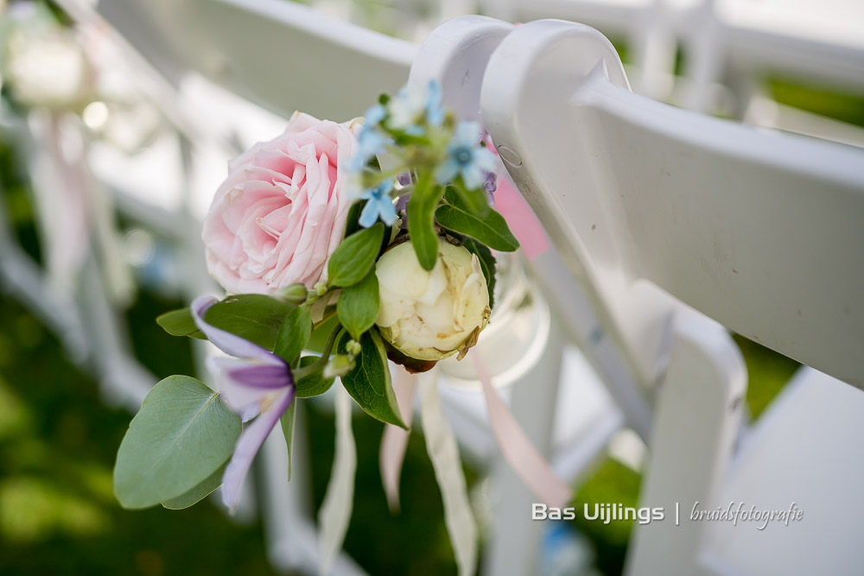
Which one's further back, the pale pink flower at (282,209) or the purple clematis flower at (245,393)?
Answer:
the pale pink flower
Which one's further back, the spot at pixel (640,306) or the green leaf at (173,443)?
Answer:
the spot at pixel (640,306)
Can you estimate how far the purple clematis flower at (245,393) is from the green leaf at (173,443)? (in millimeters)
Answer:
~54mm
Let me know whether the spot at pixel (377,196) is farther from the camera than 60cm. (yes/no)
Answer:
no
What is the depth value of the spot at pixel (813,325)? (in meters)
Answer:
~0.317m
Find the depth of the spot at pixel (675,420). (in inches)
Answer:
~17.6in
